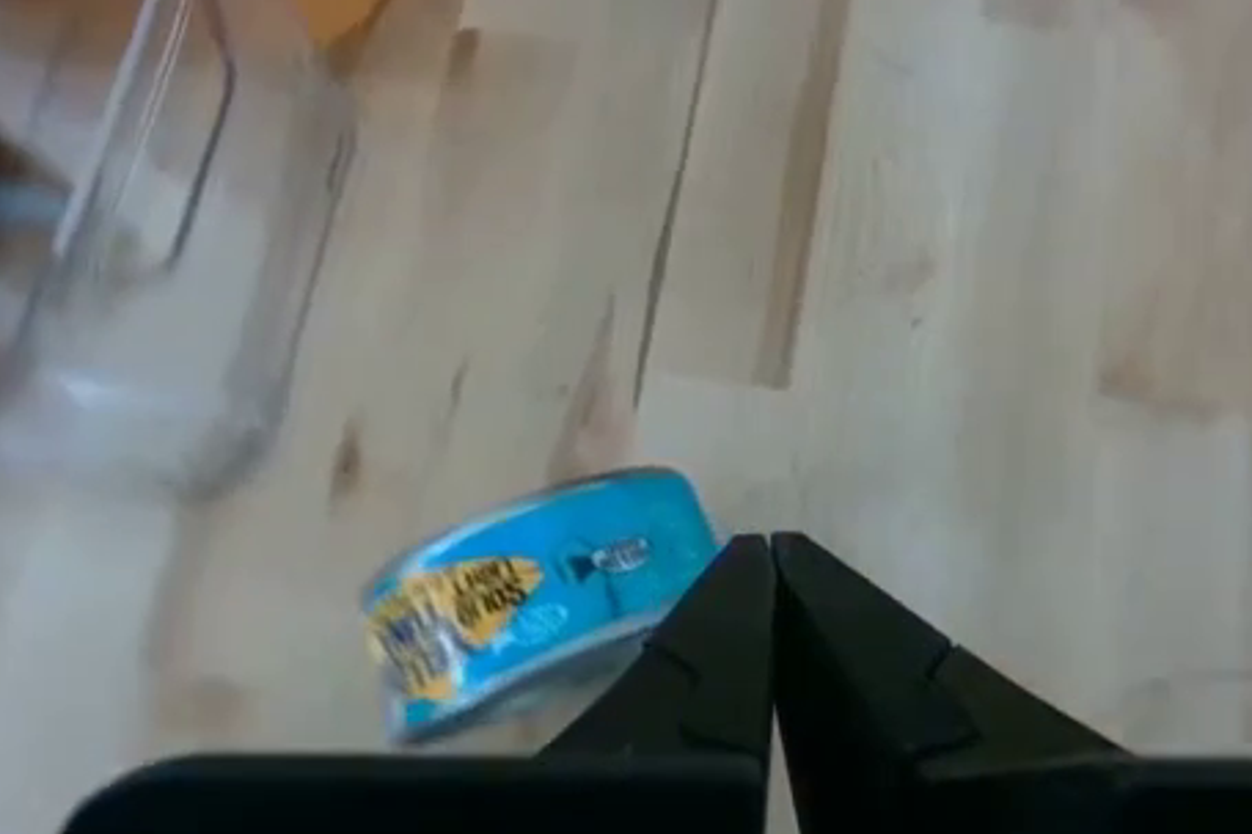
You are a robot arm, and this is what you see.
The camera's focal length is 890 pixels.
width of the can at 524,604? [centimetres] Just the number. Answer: 3.3
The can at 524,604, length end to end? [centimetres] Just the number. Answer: 7.4
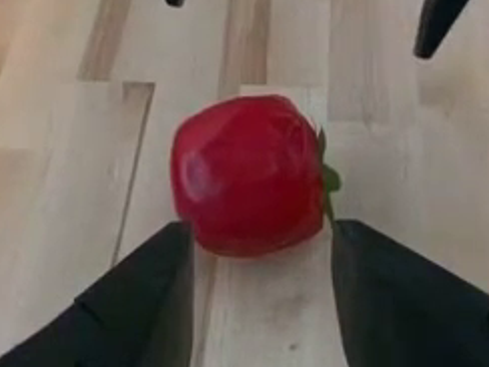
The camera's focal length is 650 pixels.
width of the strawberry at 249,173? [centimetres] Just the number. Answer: 5.9
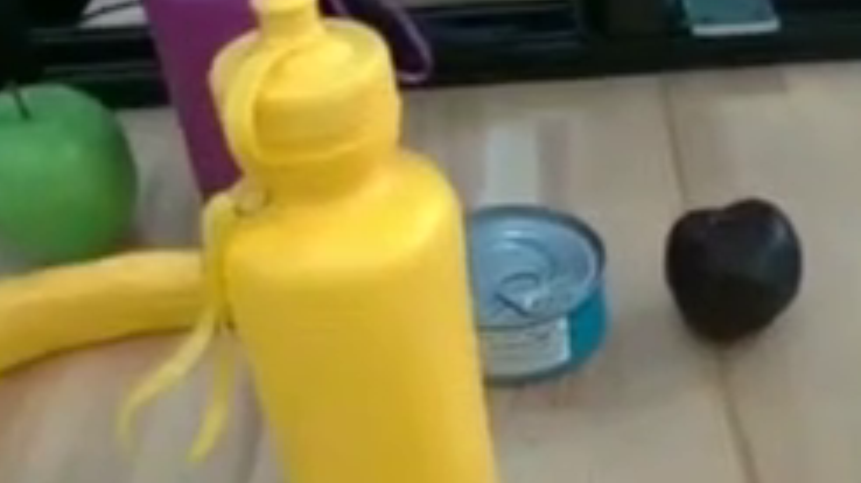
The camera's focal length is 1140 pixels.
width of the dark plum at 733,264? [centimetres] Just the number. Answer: 5.3
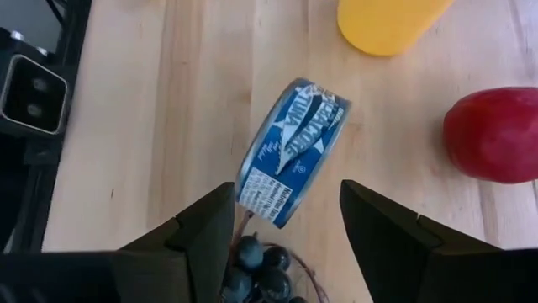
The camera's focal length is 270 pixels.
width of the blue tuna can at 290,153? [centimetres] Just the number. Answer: 3.2
